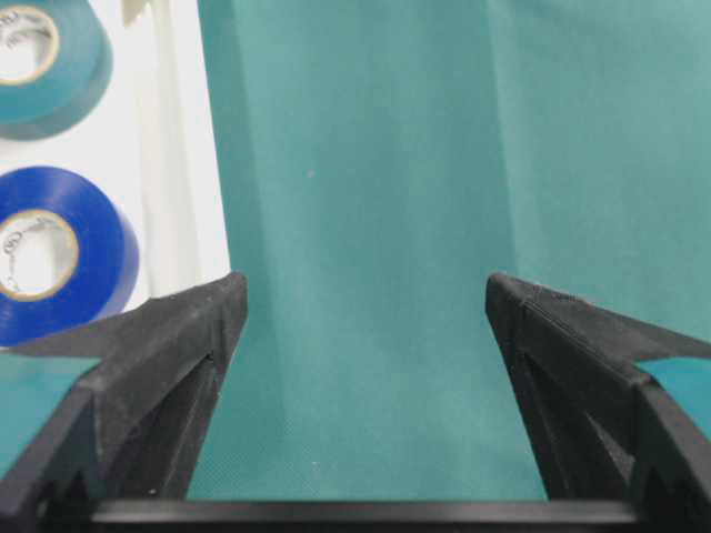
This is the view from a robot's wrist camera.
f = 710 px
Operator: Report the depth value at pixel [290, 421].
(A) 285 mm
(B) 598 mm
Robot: A
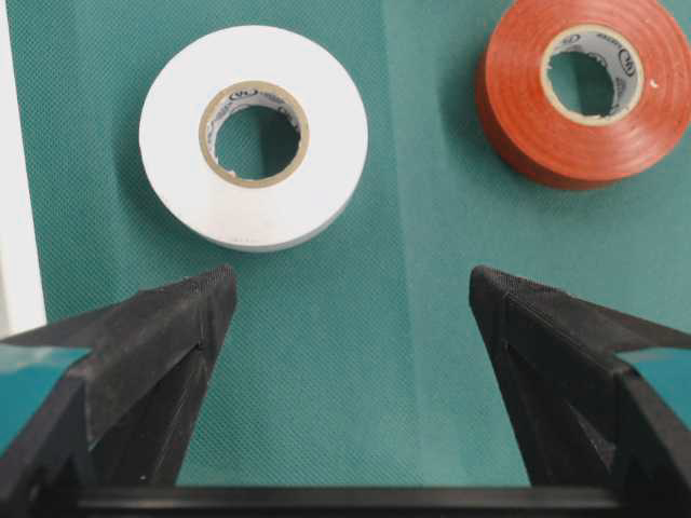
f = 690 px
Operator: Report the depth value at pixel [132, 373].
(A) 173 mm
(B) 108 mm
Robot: B
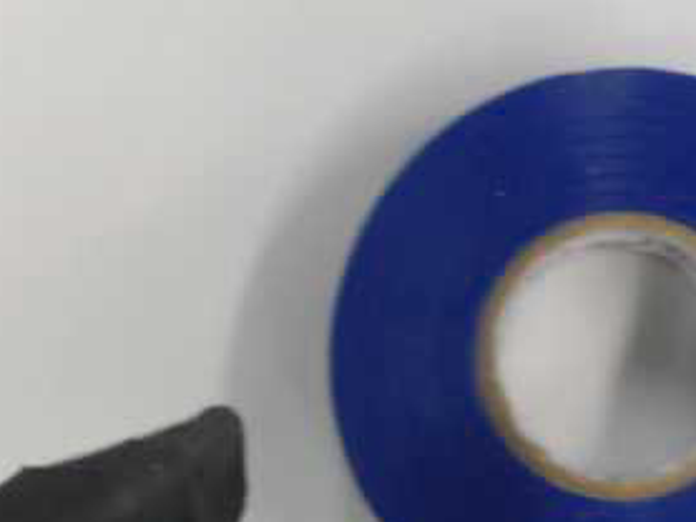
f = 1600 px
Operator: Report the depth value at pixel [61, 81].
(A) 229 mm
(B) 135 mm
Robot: A
